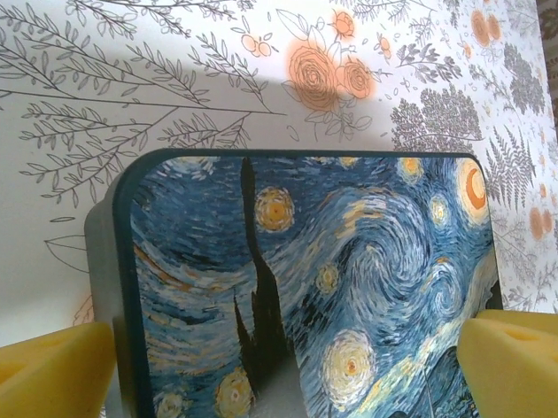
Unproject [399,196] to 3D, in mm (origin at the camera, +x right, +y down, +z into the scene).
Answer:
(44, -5, 126)

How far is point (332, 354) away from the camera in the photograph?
0.100 meters

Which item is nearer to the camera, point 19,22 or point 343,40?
point 19,22

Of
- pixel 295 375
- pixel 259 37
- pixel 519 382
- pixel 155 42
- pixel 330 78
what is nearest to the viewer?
pixel 519 382

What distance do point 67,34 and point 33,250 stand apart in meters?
0.085

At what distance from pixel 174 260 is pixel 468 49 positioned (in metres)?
0.394

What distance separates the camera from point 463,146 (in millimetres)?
324

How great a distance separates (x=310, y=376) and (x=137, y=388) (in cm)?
4.6

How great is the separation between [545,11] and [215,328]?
28.31 inches

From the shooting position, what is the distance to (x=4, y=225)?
0.386 feet

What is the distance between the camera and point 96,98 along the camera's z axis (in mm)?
139

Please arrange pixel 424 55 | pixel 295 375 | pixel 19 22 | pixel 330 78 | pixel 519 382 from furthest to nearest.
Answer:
1. pixel 424 55
2. pixel 330 78
3. pixel 19 22
4. pixel 295 375
5. pixel 519 382

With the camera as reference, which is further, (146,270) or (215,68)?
(215,68)

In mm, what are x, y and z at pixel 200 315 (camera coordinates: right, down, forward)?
(-18, 24, 78)

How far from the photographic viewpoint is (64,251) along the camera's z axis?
12.7 cm

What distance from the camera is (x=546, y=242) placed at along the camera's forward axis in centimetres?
43.0

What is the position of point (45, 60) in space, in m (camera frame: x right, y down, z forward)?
(-0.089, -0.056, 0.130)

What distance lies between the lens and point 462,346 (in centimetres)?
9.3

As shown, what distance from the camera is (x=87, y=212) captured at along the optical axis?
133mm

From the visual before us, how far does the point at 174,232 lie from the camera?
0.250 ft

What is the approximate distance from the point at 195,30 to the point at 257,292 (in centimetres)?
14.1

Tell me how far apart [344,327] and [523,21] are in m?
0.564

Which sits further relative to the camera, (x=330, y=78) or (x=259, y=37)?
(x=330, y=78)
